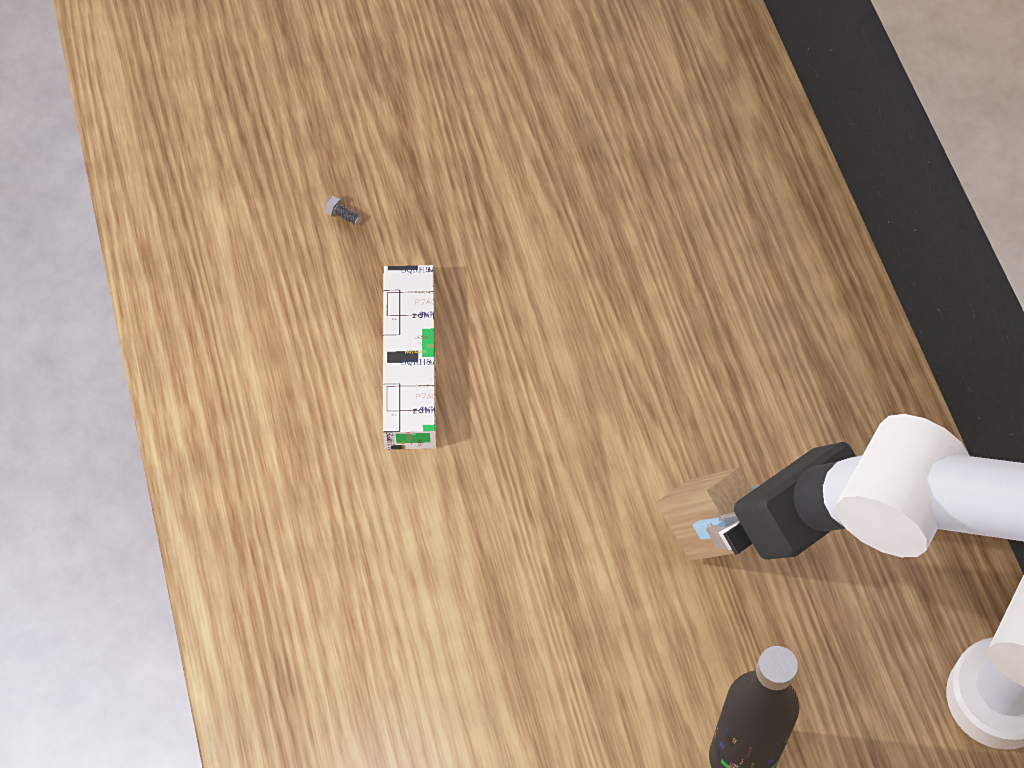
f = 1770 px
front-most of the bottle, the bolt - The bottle
